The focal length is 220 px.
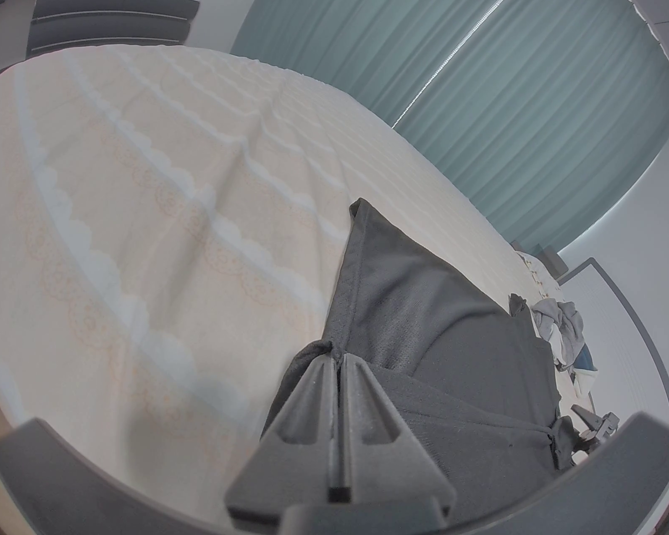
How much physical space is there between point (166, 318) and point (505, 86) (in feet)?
5.980

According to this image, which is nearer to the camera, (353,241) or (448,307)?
(353,241)

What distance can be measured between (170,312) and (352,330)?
103 millimetres

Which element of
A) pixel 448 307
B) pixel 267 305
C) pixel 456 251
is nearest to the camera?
pixel 267 305

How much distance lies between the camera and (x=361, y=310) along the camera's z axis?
15.2cm

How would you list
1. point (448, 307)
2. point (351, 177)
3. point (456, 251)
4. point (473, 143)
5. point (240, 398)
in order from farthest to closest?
point (473, 143), point (456, 251), point (351, 177), point (448, 307), point (240, 398)

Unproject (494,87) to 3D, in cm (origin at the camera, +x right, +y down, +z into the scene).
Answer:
(103.3, -112.8, 89.9)

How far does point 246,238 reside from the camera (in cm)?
13.7

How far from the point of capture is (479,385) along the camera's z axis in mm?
178

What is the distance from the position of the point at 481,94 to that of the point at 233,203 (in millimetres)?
1680

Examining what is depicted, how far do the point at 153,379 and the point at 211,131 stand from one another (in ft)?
0.696

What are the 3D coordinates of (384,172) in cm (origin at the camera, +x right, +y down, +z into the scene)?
(9.5, -18.0, 38.6)

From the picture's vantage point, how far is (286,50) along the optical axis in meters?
1.195

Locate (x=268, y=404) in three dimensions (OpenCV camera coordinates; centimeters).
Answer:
(-3.1, 6.6, 9.4)

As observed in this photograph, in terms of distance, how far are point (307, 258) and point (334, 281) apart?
0.086 feet

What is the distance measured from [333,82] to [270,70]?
1.150m

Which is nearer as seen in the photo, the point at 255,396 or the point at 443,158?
the point at 255,396

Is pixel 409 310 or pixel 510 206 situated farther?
pixel 510 206

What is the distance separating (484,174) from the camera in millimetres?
1264

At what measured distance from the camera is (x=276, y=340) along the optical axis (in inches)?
4.48

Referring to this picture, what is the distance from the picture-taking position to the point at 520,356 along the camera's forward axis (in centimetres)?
27.3

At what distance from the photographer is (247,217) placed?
0.146 metres

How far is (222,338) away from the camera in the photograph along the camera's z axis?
9.8 cm
